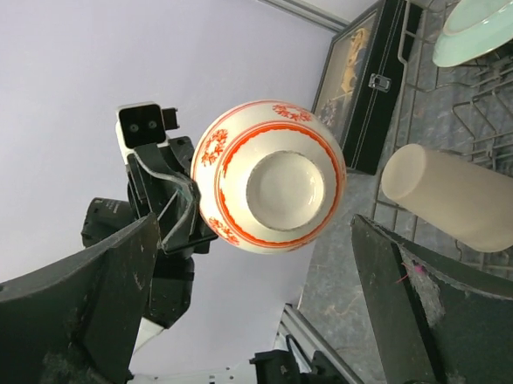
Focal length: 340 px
Using the bowl at <270, 170> as the anchor, which vertical direction in the image is the pale green plate at <501, 8>? Answer up or down.
=> up
The pale green plate at <501, 8> must be brought in line with the gripper. Does it move left or right in the image?
=> left
For the pale green plate at <501, 8> to end up at the bowl at <270, 170>, does it shift right or left?
=> left
Suppose the pale green plate at <501, 8> doesn't move. Would the bowl at <270, 170> have to travel farther from the camera or closer to the camera to reach it?
=> farther
